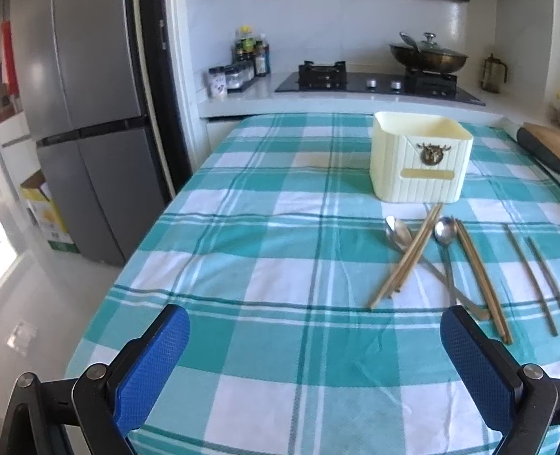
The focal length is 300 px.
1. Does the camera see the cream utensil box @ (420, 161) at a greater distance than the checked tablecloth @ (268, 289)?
yes
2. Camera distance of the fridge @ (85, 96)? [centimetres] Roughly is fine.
89 centimetres from the camera.
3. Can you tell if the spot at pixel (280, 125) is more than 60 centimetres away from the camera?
yes
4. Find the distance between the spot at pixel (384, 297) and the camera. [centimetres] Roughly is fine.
Approximately 33 centimetres.
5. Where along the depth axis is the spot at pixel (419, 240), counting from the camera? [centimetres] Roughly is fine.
Maybe 39 centimetres.
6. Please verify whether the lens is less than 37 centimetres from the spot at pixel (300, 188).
no
